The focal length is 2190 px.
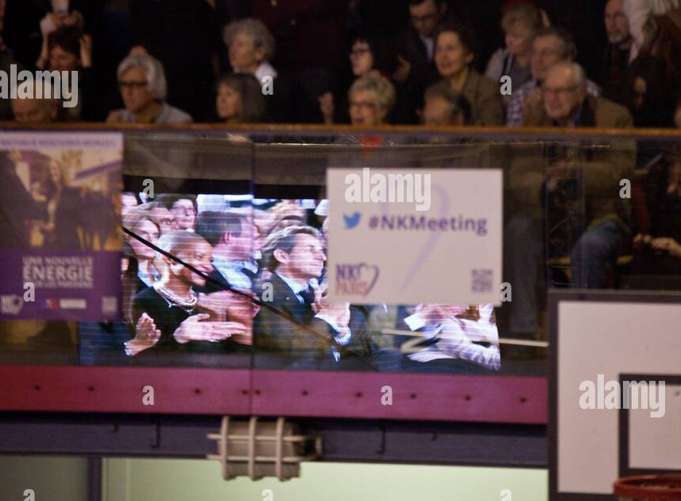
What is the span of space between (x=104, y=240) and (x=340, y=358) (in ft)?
5.06

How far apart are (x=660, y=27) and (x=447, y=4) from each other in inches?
48.1

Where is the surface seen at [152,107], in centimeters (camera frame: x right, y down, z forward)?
(-110, -83, 1274)

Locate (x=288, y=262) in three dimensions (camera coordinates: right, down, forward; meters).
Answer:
(-0.29, 0.07, 12.32)

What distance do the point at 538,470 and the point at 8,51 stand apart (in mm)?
3963

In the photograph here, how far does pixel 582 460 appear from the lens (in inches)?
457

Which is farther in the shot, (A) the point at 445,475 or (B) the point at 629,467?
(A) the point at 445,475

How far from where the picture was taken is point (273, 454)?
12.3m

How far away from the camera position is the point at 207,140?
12521 millimetres

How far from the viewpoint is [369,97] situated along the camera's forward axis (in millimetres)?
12530

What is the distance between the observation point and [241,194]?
12.4 metres

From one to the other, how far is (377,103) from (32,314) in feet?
7.59

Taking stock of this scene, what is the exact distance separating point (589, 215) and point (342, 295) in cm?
145

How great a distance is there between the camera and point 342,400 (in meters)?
12.3

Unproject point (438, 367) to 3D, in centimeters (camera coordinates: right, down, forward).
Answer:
(54, 65, 1217)

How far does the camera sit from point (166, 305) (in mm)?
12411

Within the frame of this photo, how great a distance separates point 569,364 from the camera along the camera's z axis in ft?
38.3

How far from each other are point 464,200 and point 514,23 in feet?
3.60

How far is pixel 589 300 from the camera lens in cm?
1172
